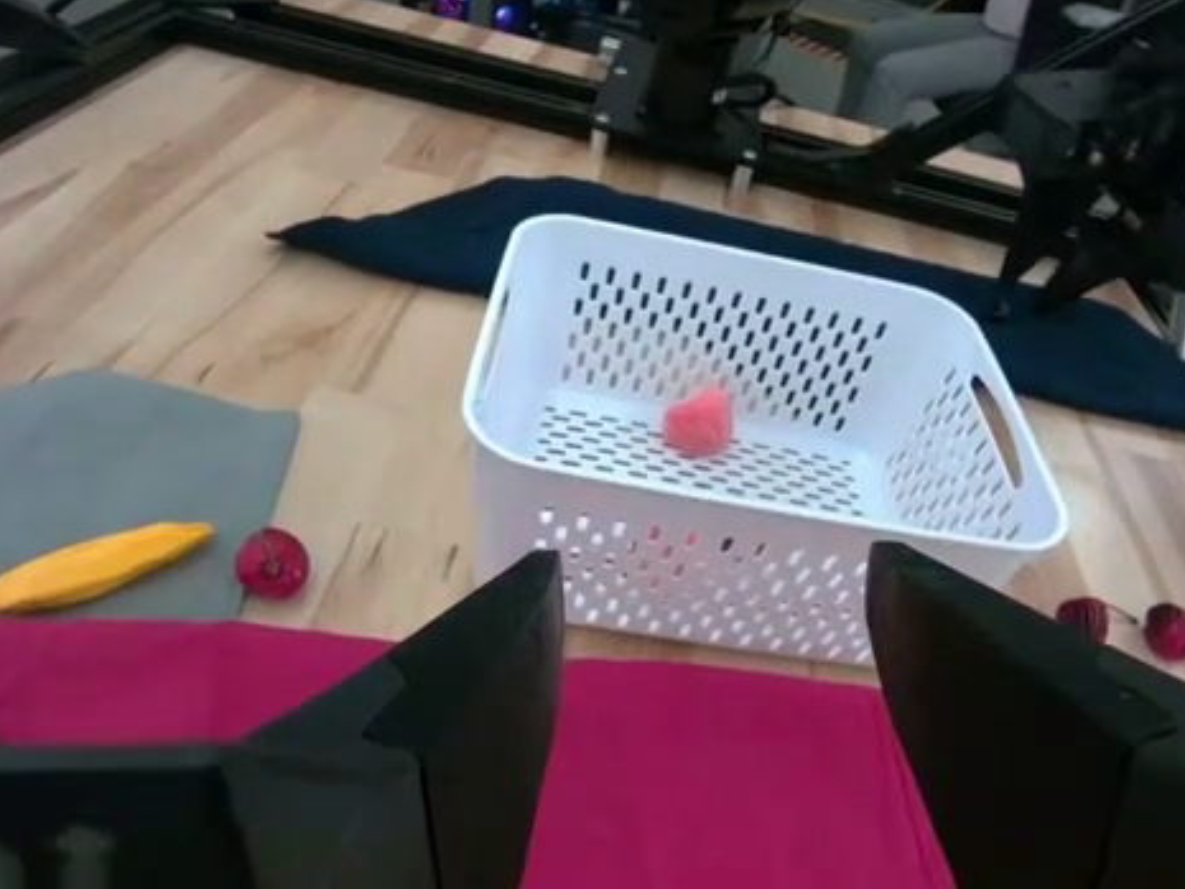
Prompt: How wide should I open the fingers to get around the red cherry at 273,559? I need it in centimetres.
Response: 2.4 cm

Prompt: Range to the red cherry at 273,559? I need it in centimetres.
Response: 27.5 cm

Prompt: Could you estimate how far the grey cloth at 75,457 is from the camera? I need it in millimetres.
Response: 292 mm

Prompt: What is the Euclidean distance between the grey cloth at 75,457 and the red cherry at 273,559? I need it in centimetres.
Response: 8.8 cm

